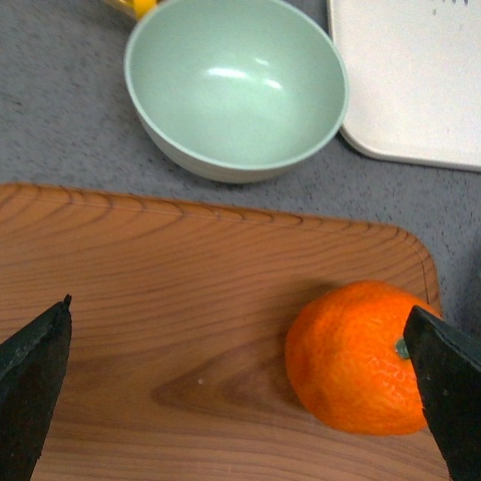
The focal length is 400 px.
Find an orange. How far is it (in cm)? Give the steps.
Pixel: (350, 376)
Opposite edges: (351, 432), (366, 281)
Size in the image = √((366 − 351)² + (432 − 281)²) = 152 px
True size ≈ 6.8 cm
Distance from the camera = focal length × true size ÷ size in the image = 400 × 6.8 ÷ 152 = 17.9 cm
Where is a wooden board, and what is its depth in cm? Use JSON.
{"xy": [189, 291], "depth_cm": 23.7}
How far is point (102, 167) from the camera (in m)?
0.271
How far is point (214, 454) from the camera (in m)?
0.208
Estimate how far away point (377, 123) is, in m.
0.310
